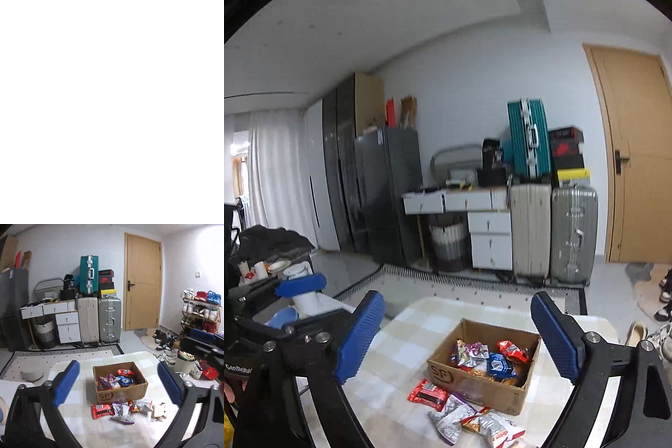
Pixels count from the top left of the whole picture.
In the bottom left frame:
- the orange-white packet at (x=141, y=405) distance from lens (centimetres): 45
- 3D dist the red packet at (x=102, y=411) to the orange-white packet at (x=141, y=405) (centimetres): 20
- nearest pick (the biscuit pack at (x=159, y=412), the spot at pixel (x=85, y=320)): biscuit pack at (x=159, y=412)
- far object the red packet at (x=102, y=411) vs the spot at pixel (x=187, y=273): spot at pixel (x=187, y=273)
- the spot at pixel (x=98, y=248)/the silver-purple packet at (x=122, y=412) farther from lens: spot at pixel (x=98, y=248)
